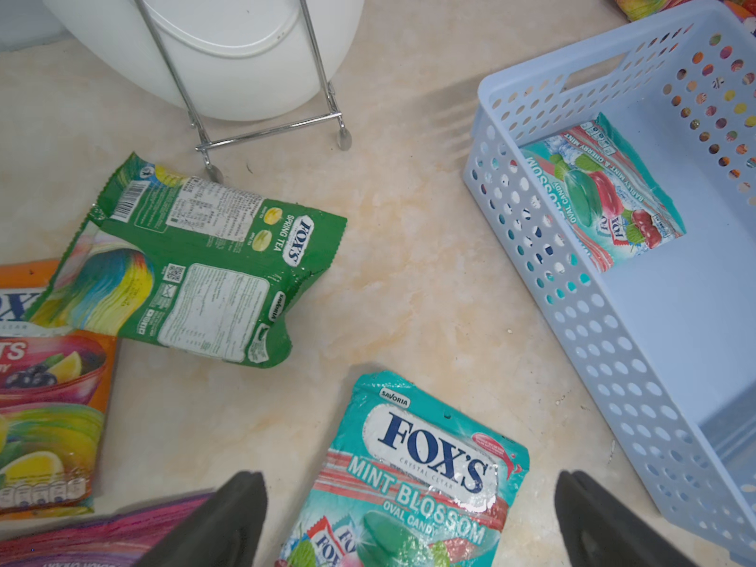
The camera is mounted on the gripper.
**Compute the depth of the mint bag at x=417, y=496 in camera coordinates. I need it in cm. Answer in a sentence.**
The distance from the camera to the mint bag at x=417, y=496 is 20.7 centimetres.

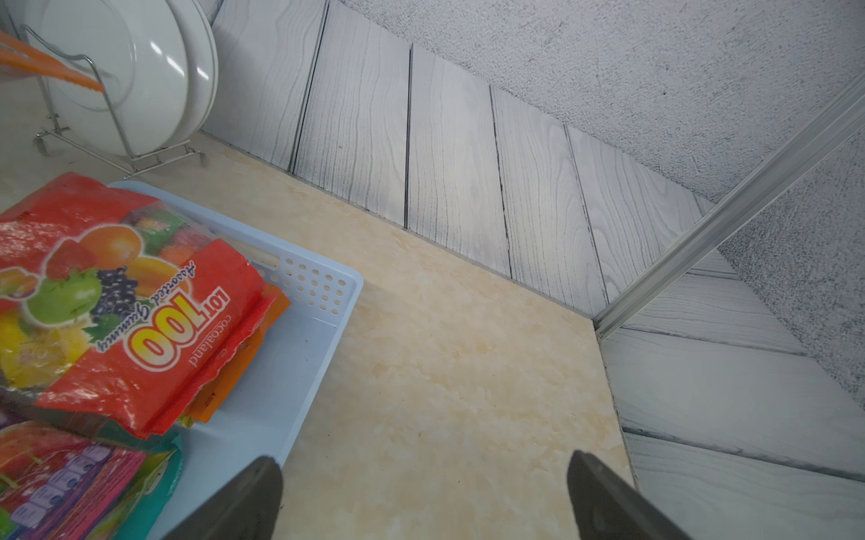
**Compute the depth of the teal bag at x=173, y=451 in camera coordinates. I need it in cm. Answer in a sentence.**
The distance from the camera to the teal bag at x=173, y=451 is 21.6 centimetres.

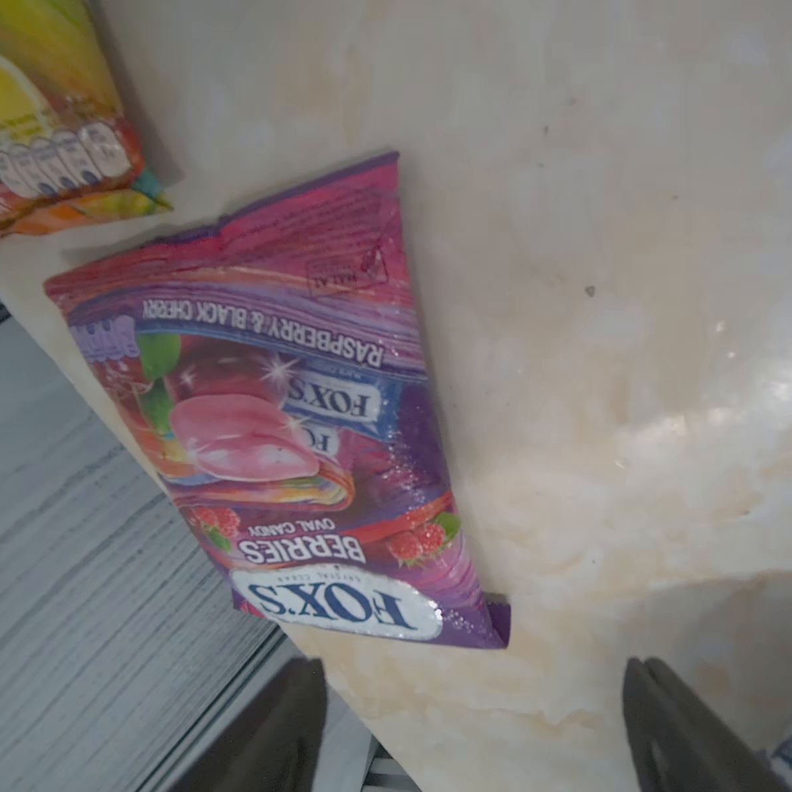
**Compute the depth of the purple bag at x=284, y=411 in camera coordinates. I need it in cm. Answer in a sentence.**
The distance from the camera to the purple bag at x=284, y=411 is 12.7 centimetres.

